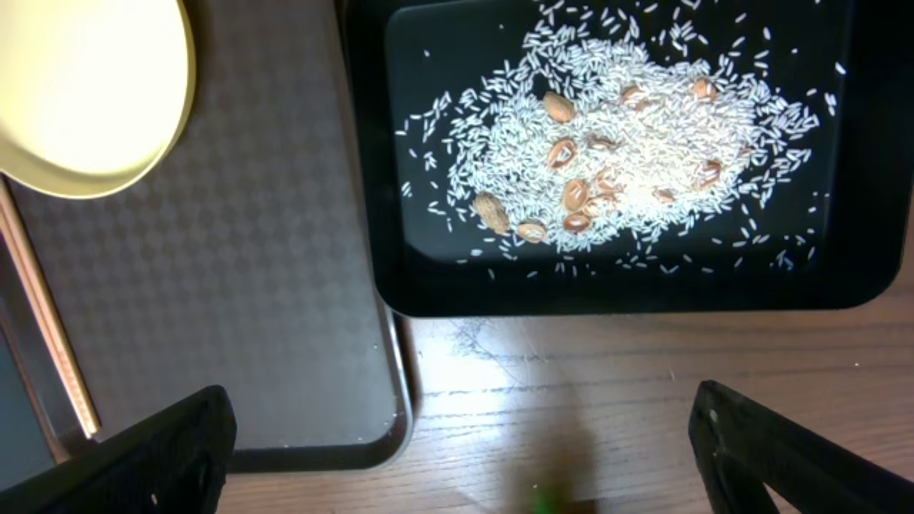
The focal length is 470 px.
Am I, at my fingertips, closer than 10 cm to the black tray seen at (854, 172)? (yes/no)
No
